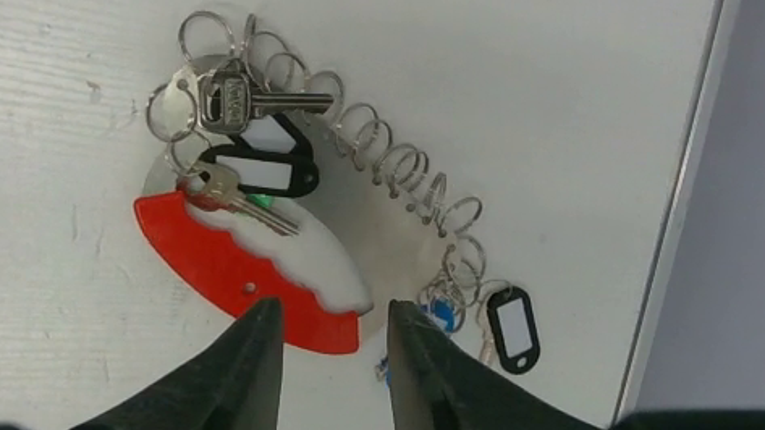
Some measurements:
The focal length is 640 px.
- fingertips to the silver key located at (232, 101) along approach axis: 123 millimetres
- the black tag located at (508, 306) lateral displacement from the jaws: right 84 millimetres
- sideways move to the silver key located at (232, 101): left 43 millimetres
- forward gap from the gripper tips along the gripper's pointing direction to the black tag located at (508, 306): 92 millimetres
